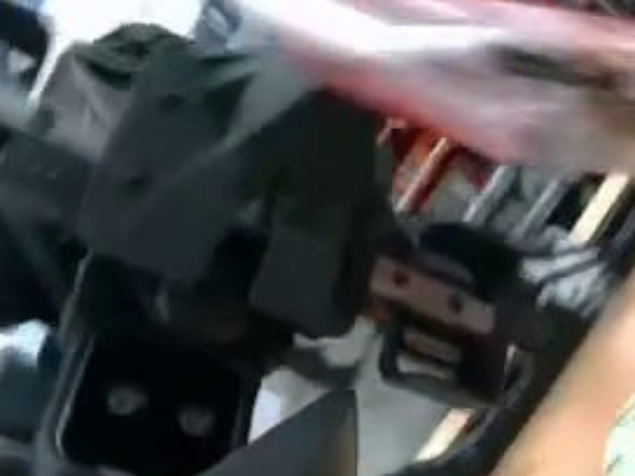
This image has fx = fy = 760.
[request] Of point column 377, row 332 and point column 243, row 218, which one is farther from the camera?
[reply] Point column 377, row 332
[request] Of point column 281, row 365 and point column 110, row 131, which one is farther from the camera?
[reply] Point column 281, row 365
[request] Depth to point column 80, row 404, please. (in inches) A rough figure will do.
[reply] About 8in
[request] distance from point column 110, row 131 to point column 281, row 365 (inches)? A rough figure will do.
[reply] About 3in
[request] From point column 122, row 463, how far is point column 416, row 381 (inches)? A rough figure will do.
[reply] About 3in
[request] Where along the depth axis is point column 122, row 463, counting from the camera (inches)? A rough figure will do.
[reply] About 8in
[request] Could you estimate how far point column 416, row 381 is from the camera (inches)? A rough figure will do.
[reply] About 9in
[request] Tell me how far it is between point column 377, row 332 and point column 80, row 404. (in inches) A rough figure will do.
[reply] About 3in
